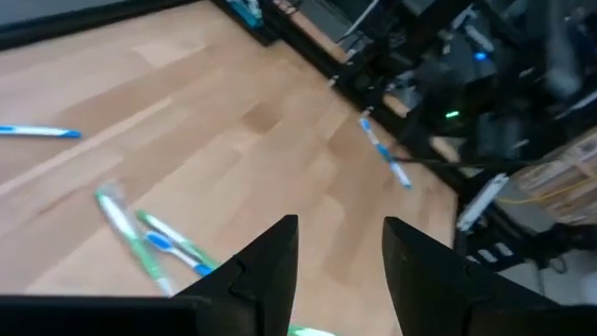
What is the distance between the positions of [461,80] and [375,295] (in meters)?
0.37

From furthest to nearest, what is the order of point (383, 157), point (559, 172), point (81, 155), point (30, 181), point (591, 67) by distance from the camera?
point (559, 172), point (591, 67), point (383, 157), point (81, 155), point (30, 181)

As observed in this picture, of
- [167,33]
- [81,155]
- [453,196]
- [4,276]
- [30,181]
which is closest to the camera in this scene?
[4,276]

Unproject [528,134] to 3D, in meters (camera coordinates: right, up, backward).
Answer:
(0.470, 0.069, -0.687)

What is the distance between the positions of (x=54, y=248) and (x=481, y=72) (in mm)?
1375

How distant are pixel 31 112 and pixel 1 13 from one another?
0.486 feet

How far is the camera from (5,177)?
343 millimetres

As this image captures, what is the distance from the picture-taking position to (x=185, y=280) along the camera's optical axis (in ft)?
1.24

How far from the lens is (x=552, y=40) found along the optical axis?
41.2cm

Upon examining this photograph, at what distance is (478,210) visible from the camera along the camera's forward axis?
2.444ft

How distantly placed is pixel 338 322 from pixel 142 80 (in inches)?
17.25

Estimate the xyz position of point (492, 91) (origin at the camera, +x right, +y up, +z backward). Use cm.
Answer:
(26.8, 10.5, -46.7)

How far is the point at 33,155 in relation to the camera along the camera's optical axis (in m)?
0.37

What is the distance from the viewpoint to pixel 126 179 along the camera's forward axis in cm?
40.8

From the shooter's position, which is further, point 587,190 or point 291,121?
point 587,190

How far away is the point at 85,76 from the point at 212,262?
0.977 feet

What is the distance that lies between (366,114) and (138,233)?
561mm

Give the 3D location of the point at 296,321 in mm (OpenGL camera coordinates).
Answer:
(-3, -188, -419)

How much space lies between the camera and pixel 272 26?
76.8 cm

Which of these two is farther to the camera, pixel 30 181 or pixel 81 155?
pixel 81 155

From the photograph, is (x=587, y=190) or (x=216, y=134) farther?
(x=587, y=190)

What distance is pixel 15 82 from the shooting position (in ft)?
1.32

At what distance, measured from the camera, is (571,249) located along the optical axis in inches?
30.26
